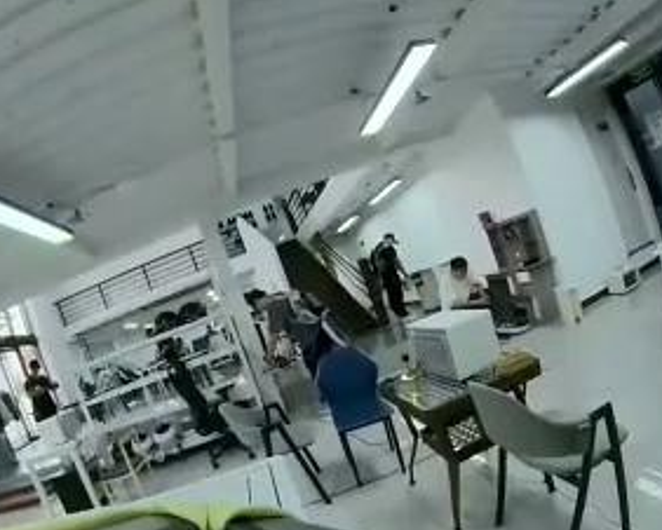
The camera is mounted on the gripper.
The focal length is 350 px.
camera depth of pixel (247,55) - 3.21m
direct distance pixel (379,411)–pixel (137,200) - 4.38m
dist pixel (247,55) to pixel (76,212) - 2.41m
